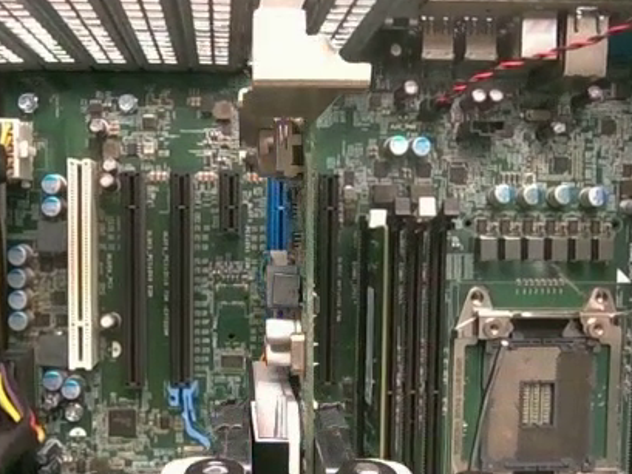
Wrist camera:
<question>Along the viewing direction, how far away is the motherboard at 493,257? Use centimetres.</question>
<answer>Close to 26cm.</answer>
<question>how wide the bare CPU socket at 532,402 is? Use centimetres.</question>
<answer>Something like 5cm.</answer>
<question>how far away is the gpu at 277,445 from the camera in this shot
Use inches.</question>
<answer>Maybe 5in.</answer>
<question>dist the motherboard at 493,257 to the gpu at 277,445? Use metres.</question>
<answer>I'd say 0.16m.</answer>
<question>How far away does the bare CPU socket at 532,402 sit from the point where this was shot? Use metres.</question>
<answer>The depth is 0.27m.</answer>
